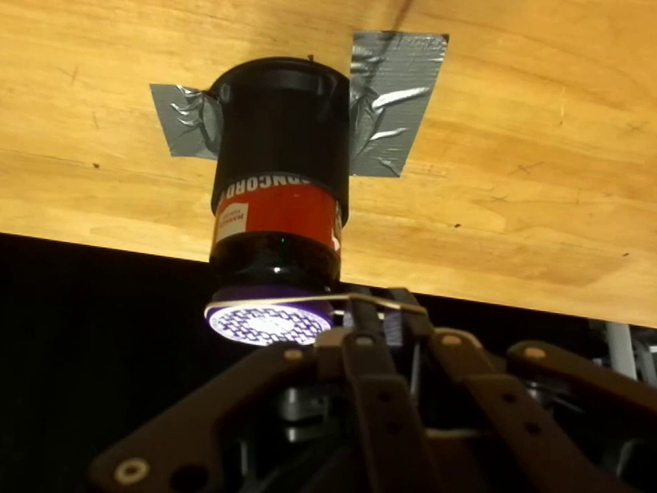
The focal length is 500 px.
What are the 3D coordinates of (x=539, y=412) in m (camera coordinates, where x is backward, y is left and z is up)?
(-0.095, -0.038, -0.031)

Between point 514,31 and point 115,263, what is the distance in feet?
2.118

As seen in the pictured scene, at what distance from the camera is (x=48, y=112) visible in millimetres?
320

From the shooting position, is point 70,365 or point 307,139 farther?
point 70,365

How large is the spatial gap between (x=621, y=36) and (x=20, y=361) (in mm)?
723

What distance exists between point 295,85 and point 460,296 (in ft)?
1.175

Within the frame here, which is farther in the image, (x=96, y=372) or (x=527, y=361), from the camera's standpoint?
(x=96, y=372)

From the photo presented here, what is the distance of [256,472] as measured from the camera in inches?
4.29

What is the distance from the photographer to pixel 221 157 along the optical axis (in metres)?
0.283

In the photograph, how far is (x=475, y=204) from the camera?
16.11 inches

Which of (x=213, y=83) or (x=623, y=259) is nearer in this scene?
(x=213, y=83)

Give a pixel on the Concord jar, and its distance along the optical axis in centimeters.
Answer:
(284, 211), 25.4 centimeters

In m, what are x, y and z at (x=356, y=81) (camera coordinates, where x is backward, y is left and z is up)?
(-0.291, -0.016, 0.095)

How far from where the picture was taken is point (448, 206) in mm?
414

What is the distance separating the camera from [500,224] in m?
0.436

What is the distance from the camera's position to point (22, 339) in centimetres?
65.9

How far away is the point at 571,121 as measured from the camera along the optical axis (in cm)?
32.2
